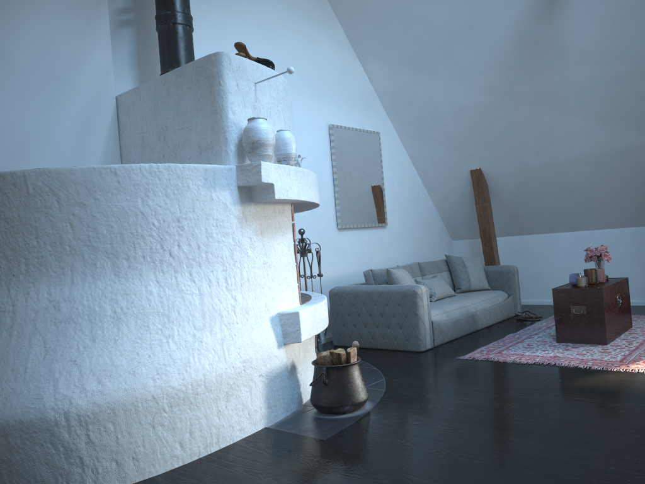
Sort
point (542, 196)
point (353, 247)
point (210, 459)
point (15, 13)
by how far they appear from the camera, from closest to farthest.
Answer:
point (210, 459)
point (15, 13)
point (353, 247)
point (542, 196)

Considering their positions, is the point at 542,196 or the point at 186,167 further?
the point at 542,196

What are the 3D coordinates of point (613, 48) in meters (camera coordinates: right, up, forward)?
(2.84, 1.89, 5.44)

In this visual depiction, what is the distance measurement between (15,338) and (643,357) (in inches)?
168

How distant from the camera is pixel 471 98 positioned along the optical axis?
6536 mm

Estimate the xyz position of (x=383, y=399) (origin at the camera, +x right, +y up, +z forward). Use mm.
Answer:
(411, -1051, 3737)

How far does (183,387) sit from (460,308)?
12.0 feet

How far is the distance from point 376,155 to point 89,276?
461 cm

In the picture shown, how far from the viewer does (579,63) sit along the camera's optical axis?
224 inches

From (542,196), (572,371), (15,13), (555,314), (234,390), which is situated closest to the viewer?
(234,390)

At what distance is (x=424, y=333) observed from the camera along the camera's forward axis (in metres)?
5.16

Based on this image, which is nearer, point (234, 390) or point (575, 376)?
point (234, 390)

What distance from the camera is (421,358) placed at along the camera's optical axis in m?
4.88

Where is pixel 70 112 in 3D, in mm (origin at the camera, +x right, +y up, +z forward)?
(-1767, 906, 3912)

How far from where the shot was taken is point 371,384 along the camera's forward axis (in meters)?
4.18

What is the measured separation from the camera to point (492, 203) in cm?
750

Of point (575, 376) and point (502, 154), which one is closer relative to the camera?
point (575, 376)

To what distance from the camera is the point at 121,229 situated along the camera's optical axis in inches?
119

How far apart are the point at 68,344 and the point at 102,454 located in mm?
555

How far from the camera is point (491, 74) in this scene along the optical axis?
20.4ft

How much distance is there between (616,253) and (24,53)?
21.7 feet

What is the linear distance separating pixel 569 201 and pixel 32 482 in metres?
6.42

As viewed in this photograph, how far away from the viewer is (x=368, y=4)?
6.28m
